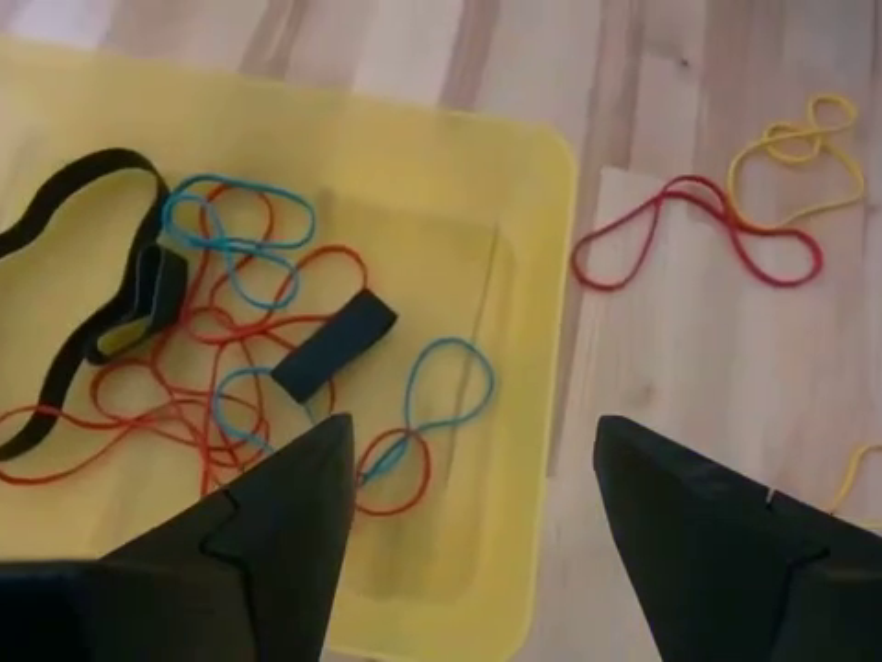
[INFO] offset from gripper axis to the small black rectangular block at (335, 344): left by 0.046 meters, then down by 0.030 meters
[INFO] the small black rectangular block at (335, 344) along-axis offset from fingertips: 0.129 meters
